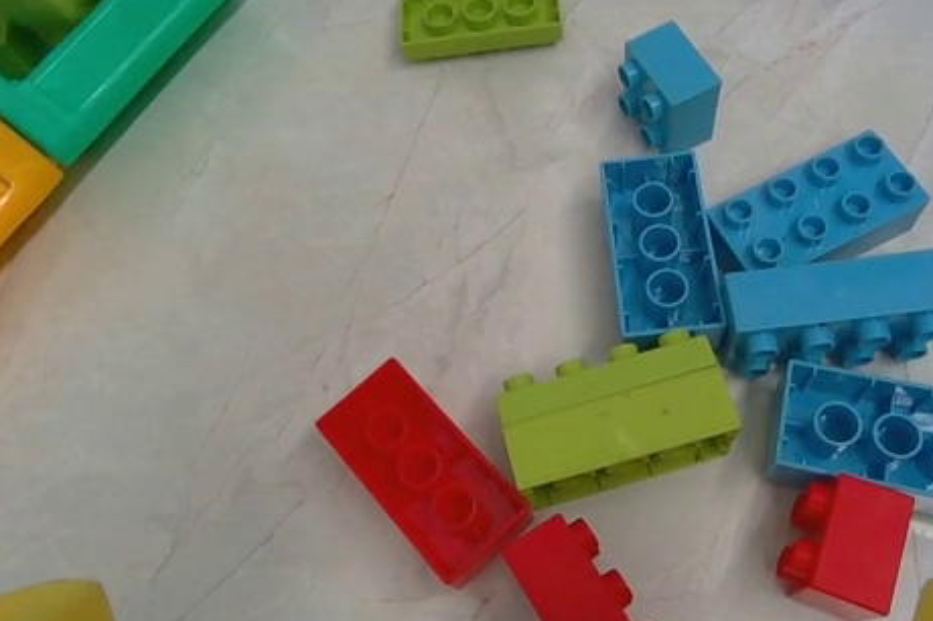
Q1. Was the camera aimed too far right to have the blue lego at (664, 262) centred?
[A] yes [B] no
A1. [B]

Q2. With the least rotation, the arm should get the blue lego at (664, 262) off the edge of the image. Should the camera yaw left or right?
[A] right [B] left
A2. [B]

